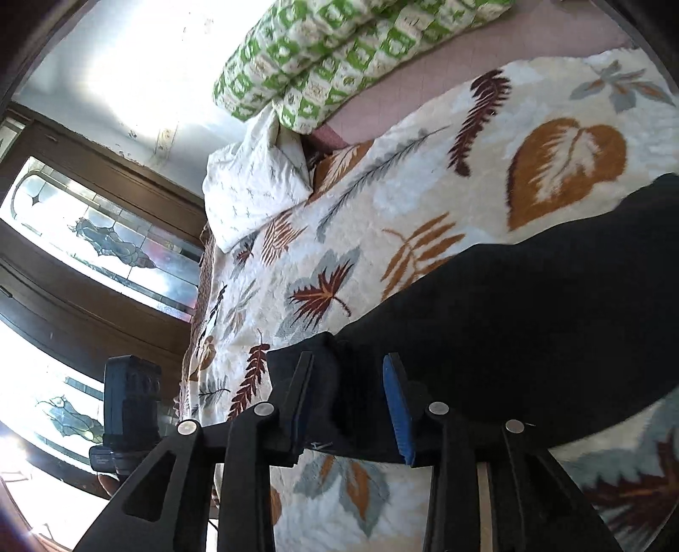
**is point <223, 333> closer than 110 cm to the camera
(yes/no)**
Yes

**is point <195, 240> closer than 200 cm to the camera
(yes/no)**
Yes

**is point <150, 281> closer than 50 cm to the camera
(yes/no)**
No

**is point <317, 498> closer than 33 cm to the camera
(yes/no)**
Yes

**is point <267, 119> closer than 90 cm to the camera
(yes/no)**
Yes

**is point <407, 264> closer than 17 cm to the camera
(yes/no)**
No

